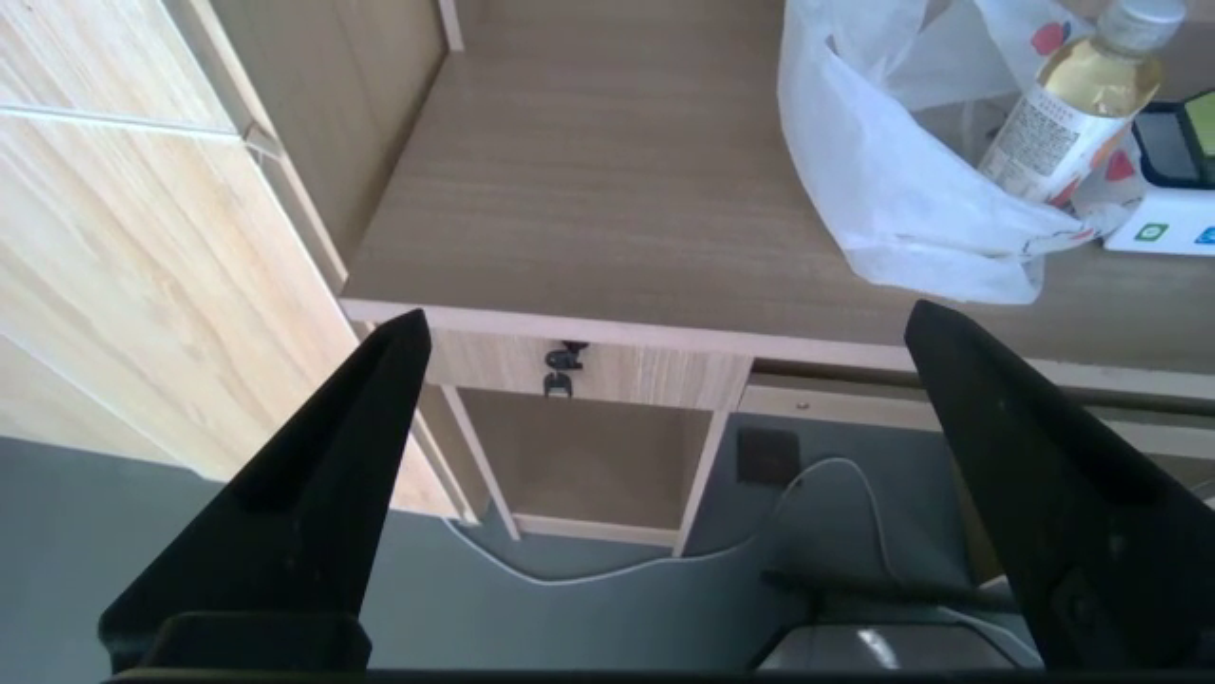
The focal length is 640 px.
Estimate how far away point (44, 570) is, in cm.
104.9
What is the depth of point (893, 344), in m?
0.443
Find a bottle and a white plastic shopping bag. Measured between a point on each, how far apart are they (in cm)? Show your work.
Bottle: at (1077, 107), depth ≈ 40.0 cm
White plastic shopping bag: at (938, 236), depth ≈ 41.0 cm
Gap in the image plane ≈ 11.6 cm
Depth gap = 41.0 - 40.0 = 1.0 cm
Distance = sqrt(gap in the image plane^2 + depth gap^2) = sqrt(11.6^2 + 1.0^2) = 11.6 cm
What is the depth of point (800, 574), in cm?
103.2
